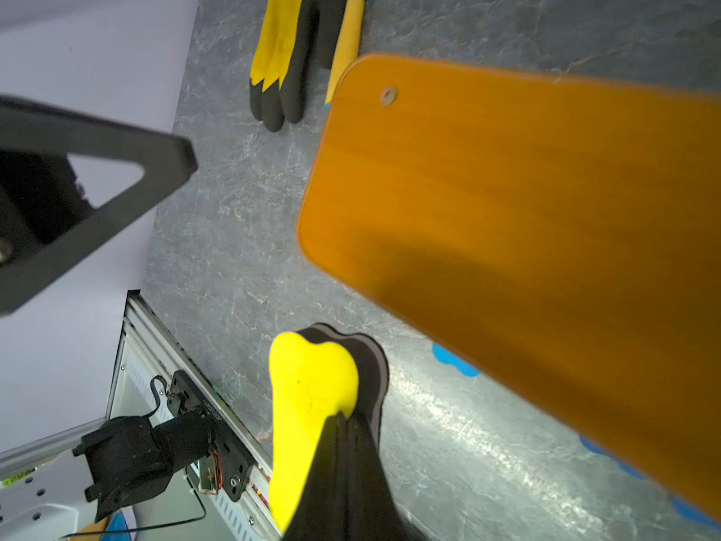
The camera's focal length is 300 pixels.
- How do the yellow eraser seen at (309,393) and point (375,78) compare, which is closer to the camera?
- The yellow eraser seen at (309,393)
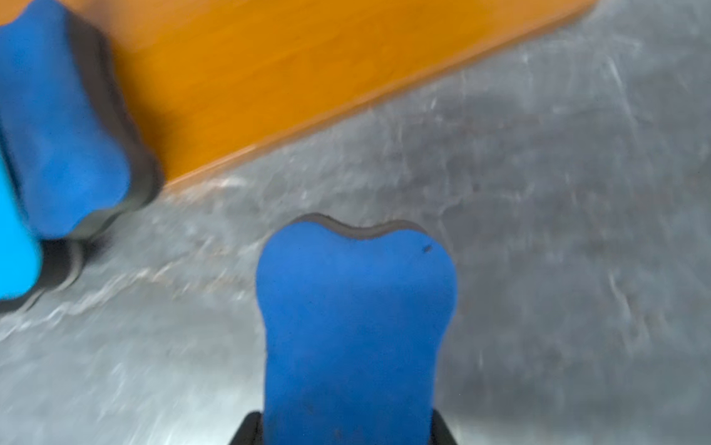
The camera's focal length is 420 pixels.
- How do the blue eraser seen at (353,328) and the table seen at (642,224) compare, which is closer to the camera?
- The blue eraser
